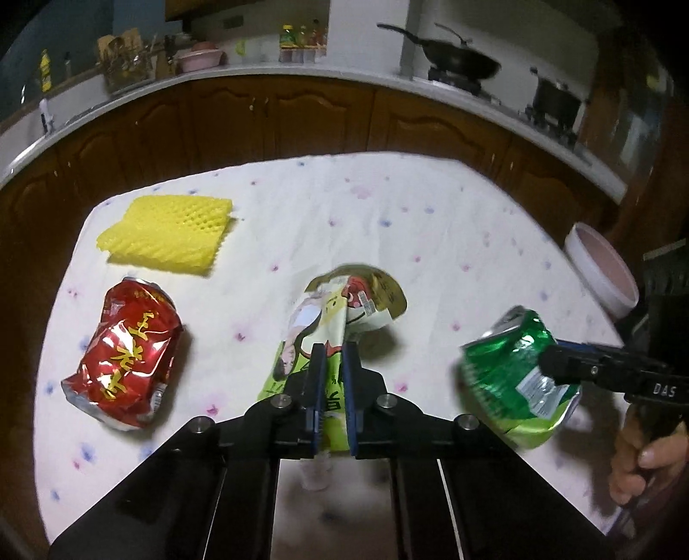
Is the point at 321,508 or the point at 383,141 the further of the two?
the point at 383,141

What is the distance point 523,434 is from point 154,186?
47.5 cm

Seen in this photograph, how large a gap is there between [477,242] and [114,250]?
15.52 inches

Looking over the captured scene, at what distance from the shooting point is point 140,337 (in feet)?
0.432

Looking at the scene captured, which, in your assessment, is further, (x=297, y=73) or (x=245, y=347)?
(x=297, y=73)

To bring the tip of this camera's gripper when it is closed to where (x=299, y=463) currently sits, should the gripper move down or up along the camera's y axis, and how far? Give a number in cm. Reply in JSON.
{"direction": "down", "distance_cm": 6.8}

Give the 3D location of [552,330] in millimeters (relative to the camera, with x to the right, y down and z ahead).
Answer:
(228, 48, 201)

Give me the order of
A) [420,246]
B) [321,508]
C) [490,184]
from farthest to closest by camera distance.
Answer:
[490,184], [420,246], [321,508]

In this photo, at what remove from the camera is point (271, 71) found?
736mm

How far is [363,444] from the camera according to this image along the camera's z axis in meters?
0.063

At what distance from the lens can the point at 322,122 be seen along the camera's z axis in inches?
32.49

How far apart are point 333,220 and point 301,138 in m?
0.795

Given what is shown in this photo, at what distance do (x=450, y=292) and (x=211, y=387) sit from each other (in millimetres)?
207

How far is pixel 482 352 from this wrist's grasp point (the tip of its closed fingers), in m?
0.091

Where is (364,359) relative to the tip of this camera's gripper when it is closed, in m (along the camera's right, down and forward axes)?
(0.022, 0.017, 0.046)

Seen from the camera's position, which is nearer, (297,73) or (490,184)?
(490,184)

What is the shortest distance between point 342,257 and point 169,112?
1.224 m

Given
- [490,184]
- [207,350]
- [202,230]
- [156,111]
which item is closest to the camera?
[207,350]

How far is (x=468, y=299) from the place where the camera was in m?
0.219

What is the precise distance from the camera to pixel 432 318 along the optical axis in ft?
0.666

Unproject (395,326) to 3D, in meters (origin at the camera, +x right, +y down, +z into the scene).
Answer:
(0.048, 0.032, 0.195)

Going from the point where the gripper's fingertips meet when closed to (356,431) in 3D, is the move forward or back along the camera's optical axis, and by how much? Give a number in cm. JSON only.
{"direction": "back", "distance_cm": 6.4}

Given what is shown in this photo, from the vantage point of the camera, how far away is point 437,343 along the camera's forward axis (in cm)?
18.8

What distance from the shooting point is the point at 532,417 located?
0.103m

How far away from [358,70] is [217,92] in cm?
61.6

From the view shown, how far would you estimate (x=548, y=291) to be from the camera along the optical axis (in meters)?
0.237

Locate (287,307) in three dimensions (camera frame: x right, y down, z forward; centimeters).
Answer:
(-3.3, 1.8, 19.7)
